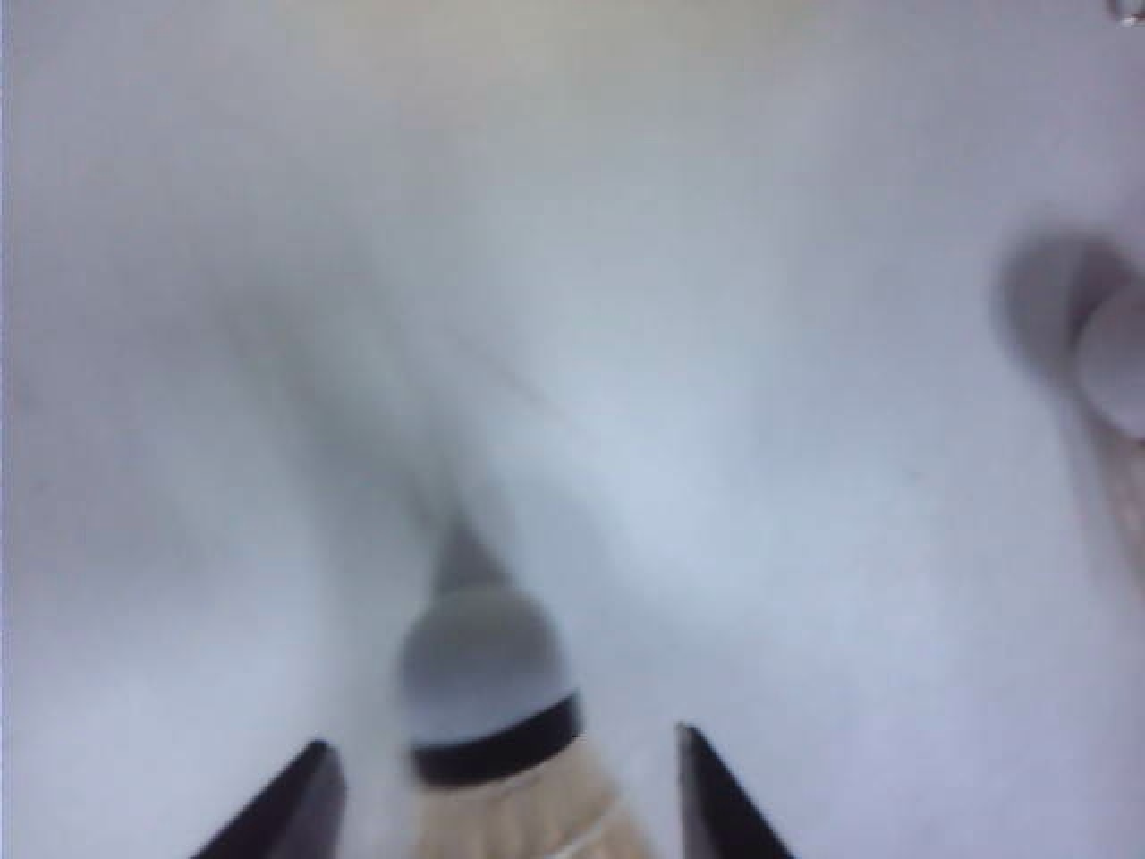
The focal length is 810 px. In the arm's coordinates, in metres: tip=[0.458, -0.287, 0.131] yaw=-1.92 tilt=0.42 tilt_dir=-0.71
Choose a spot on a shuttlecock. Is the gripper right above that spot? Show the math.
Shuttlecock: pixel (530, 768)
Where the gripper would land: (498, 675)
Gap right in the image ≈ 0.005 m
Gap up in the image ≈ -0.013 m
Image right, in the arm's axes = (cos(yaw), sin(yaw)) = (cos(-1.92), sin(-1.92)) = (-0.342, -0.940)
Image up, in the arm's axes = (-sin(yaw), cos(yaw)) = (0.940, -0.342)
Move = gap right × image right + gap up × image up = 0.005 × (-0.342, -0.940) + (-0.013) × (0.940, -0.342) = (-0.014, 0.000) m
New position = tip + move = (0.458, -0.287) + (-0.014, 0.000) = (0.444, -0.287) m
Length of the move = √((-0.014)² + 0.000²) = 0.014 m
Lined up (within 0.02 m)? 0.014 < 0.02, so yes
